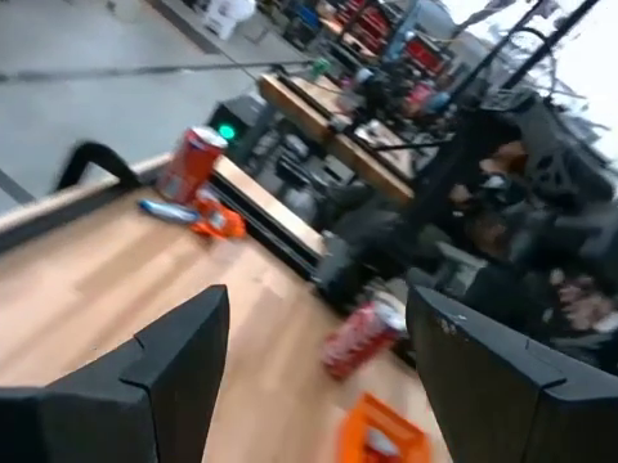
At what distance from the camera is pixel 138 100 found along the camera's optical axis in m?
2.719

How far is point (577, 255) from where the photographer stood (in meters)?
0.388

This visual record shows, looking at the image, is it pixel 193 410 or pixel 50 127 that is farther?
pixel 50 127

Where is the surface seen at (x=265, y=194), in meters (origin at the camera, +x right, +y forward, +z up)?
(-0.092, 0.877, 0.077)

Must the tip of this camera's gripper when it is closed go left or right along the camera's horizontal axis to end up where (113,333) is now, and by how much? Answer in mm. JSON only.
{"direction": "left", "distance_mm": 209}

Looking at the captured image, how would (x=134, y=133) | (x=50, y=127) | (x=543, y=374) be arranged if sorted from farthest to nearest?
(x=134, y=133) → (x=50, y=127) → (x=543, y=374)

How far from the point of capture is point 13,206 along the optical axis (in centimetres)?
150.5

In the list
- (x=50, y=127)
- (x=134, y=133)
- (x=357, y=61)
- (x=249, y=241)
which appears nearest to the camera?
(x=249, y=241)

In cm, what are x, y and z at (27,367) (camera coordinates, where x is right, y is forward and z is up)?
(-24.7, 34.8, -11.9)

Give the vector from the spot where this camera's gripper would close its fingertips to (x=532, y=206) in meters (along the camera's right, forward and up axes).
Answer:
(0.234, 0.349, 0.047)

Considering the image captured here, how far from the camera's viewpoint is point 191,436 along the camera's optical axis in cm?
7.5

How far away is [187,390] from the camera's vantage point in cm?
7.1

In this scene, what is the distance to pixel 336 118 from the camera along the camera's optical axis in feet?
5.771

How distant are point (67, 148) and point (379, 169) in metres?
1.475

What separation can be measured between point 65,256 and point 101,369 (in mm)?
463

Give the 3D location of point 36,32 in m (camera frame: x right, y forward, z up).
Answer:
(-1.716, 2.515, 1.255)

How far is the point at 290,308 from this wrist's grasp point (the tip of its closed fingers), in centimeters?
55.6

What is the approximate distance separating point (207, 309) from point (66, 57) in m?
3.076

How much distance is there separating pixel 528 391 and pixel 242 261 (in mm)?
617

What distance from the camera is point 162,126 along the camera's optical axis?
2.679 m

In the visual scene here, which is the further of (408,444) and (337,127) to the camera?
(337,127)

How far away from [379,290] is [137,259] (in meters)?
0.407

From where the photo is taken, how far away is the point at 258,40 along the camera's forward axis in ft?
19.168

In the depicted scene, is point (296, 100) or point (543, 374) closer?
point (543, 374)

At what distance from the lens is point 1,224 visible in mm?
418

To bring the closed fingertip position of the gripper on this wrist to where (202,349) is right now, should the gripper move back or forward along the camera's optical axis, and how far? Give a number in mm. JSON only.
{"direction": "back", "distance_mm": 30}

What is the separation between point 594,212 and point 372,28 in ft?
10.892
